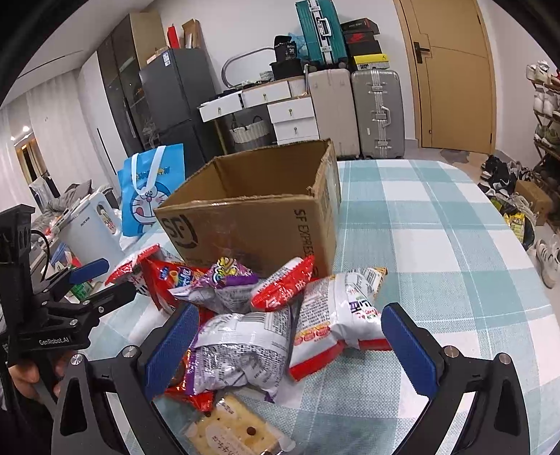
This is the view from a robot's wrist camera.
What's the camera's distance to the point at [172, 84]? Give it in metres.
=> I'd estimate 1.548 metres.
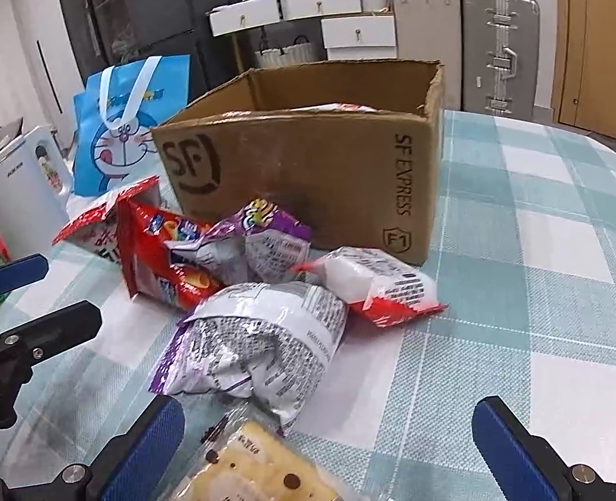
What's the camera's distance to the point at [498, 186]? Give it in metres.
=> I'd estimate 0.293 metres.
